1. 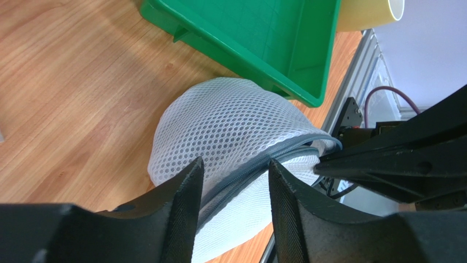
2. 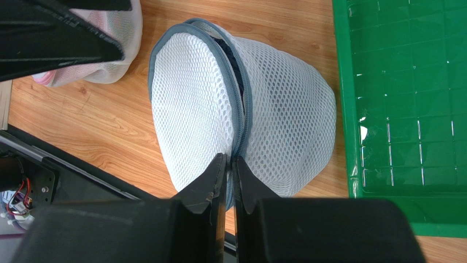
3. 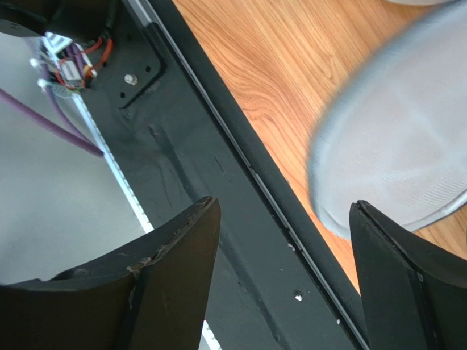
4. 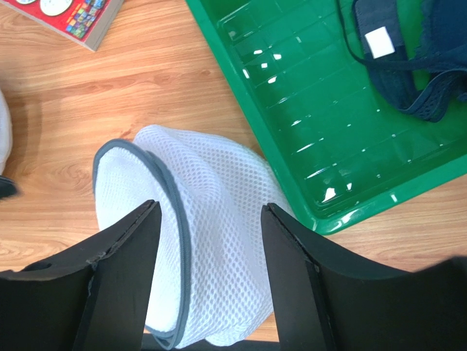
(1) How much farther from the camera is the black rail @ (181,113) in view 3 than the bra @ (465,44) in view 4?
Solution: 12.3 centimeters
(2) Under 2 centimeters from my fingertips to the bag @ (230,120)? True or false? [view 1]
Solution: False
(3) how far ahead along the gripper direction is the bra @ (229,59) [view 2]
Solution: ~5.3 centimeters
